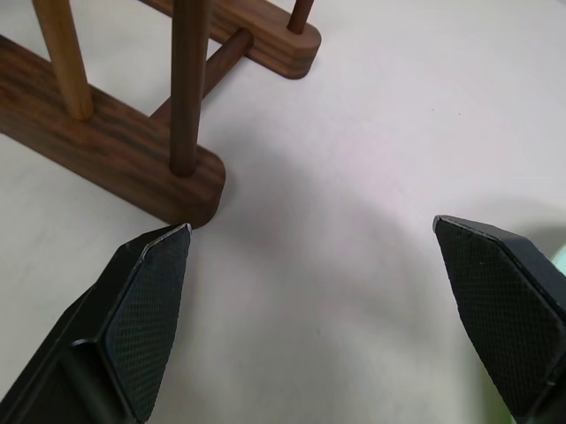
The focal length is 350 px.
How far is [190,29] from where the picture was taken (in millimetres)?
75

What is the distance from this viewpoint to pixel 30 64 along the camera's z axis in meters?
0.119

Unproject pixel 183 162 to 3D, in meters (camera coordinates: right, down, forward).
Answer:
(-0.029, -0.016, 0.108)

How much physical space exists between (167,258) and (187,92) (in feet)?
0.136

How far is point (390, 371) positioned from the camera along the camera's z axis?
113 millimetres

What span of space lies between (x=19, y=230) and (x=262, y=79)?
11.9 centimetres

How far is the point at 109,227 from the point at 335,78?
0.135 meters

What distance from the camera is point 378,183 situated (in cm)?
15.4

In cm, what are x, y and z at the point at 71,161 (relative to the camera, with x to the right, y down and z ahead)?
(-6.9, -1.7, 11.5)

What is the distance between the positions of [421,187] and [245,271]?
92 mm

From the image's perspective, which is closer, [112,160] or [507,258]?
[507,258]

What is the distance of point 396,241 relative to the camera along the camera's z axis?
14.0cm

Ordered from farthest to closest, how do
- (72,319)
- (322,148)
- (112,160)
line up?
(322,148), (112,160), (72,319)

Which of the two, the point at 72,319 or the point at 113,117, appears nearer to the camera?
the point at 72,319

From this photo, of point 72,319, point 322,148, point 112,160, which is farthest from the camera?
point 322,148

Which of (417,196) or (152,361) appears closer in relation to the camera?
(152,361)

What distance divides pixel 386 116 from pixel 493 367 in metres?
0.135

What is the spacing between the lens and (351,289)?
0.125 m

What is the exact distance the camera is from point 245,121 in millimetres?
151

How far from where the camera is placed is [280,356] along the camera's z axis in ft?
0.350

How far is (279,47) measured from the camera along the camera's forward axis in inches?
6.56

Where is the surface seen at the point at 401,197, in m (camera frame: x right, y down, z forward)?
(0.054, -0.007, 0.153)

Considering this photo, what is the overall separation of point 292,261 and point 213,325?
0.035 meters
